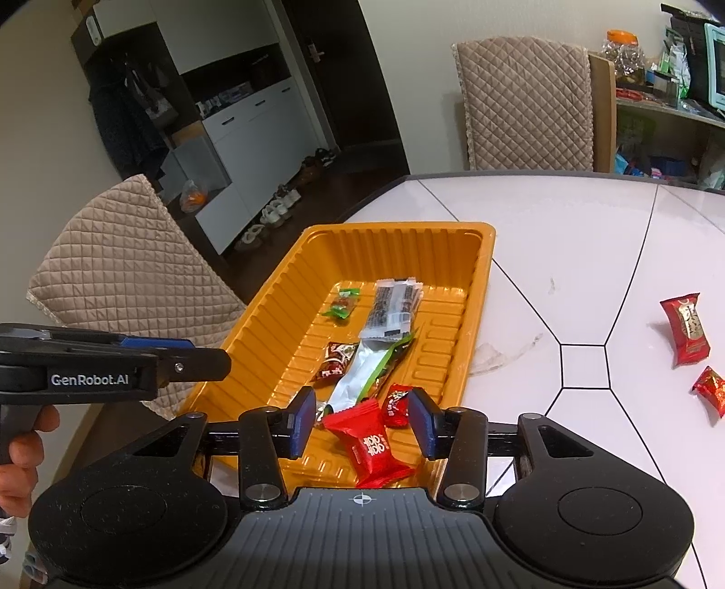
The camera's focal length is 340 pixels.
Query: How far into the scene is the orange tray @ 480,271, counting from the camera? Round it.
Result: 0.26 m
Query: Which is nearer to us in this shot, the red packet @ 373,448 or the point at 323,183?
Result: the red packet @ 373,448
Query: Check if the point at 285,191 is closer to camera than the point at 205,196. Yes or no?
Result: no
Query: Camera distance of the point at 306,355? Round it.
Result: 0.34 m
